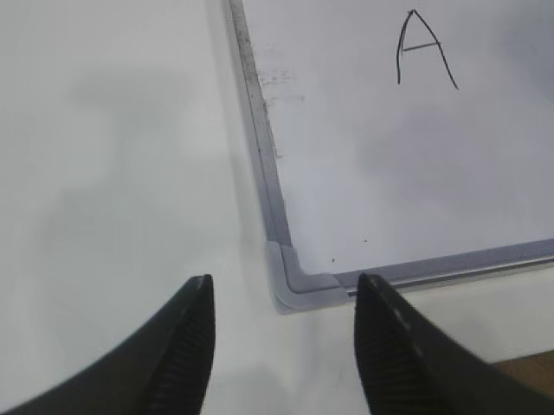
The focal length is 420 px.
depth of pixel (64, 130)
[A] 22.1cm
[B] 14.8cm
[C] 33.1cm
[C]
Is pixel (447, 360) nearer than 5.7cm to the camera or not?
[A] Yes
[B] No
[B]
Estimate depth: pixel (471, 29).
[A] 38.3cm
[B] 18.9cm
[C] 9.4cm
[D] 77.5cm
[A]
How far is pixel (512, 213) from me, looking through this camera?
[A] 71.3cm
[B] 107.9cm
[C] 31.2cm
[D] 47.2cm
[C]
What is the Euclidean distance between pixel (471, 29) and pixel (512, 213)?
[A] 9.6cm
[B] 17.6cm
[B]
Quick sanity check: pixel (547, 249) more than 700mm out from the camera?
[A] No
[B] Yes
[A]
